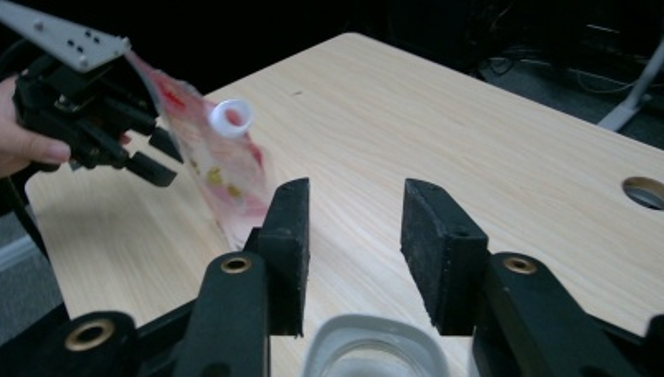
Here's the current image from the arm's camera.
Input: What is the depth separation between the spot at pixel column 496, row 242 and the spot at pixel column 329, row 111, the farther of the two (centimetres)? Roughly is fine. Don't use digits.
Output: seventeen centimetres
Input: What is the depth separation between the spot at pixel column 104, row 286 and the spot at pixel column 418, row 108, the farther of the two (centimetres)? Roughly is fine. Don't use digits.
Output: seventeen centimetres
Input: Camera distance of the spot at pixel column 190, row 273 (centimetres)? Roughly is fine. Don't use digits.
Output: thirty-five centimetres
